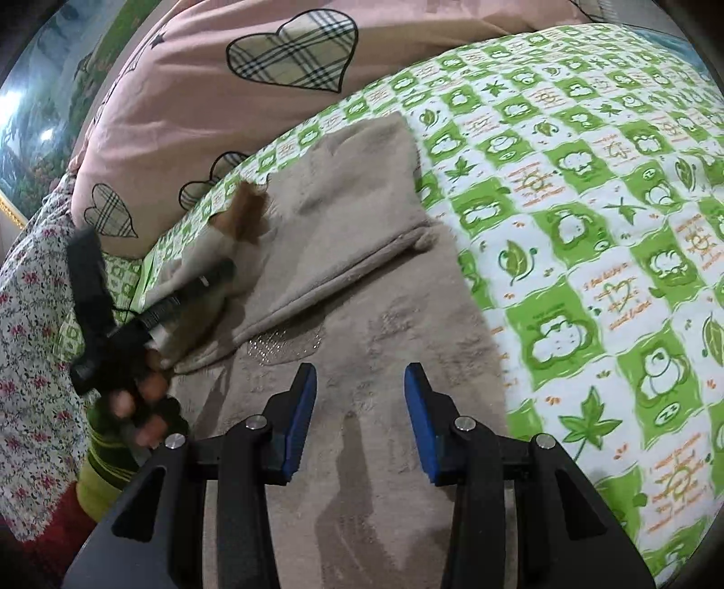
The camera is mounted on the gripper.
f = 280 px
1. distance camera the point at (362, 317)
16.9 cm
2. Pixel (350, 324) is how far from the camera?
17.3 cm
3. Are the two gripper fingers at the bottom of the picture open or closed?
The two gripper fingers are open.
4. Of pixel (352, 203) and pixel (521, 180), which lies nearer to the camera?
pixel (521, 180)
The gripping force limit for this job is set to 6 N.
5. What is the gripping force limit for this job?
The gripping force limit is 6 N.
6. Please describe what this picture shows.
A wrist or hand-held camera looks past two dark gripper fingers with blue inner faces at a greyish-beige garment lying on a green and white patterned sheet, with a pink heart-patterned cushion behind it and a hand holding a black device on the left.
